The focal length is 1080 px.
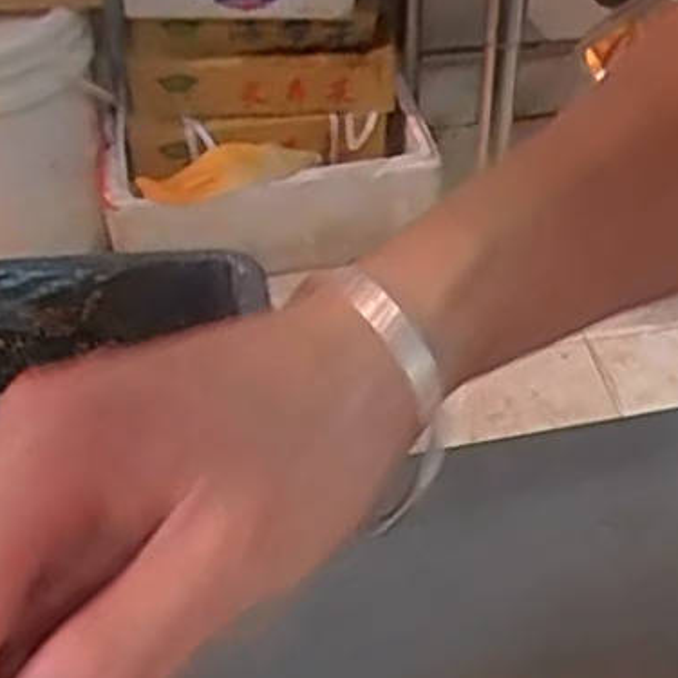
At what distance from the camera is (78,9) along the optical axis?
1.425m

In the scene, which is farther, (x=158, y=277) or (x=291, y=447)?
(x=158, y=277)

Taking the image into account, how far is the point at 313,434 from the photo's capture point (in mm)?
198

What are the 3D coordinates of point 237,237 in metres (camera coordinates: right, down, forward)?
(-0.138, -0.138, 1.554)

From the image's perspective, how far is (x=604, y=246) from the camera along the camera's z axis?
257mm

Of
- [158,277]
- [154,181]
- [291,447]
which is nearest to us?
[291,447]

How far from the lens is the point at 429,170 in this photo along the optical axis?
1620mm

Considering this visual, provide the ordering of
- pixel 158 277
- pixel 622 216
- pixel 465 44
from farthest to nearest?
pixel 465 44 → pixel 158 277 → pixel 622 216

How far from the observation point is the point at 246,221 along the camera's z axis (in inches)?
61.08

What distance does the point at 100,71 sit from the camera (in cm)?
149.3

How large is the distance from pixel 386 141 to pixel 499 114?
32.6 centimetres

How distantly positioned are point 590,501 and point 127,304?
18.31 inches

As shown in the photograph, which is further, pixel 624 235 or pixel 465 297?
pixel 624 235

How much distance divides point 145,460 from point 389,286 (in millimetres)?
66

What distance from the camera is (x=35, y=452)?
0.598 ft

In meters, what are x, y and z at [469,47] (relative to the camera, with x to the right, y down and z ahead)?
(0.219, -0.477, 1.840)

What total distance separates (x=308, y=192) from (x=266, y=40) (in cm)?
20.5

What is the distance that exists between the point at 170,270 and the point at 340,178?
0.760 metres

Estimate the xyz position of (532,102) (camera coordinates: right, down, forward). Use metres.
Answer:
(0.330, -0.398, 1.864)

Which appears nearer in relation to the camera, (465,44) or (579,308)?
(579,308)

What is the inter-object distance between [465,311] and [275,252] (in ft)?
4.482

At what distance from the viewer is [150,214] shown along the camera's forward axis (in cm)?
150.5

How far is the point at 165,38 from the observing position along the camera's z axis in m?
1.473
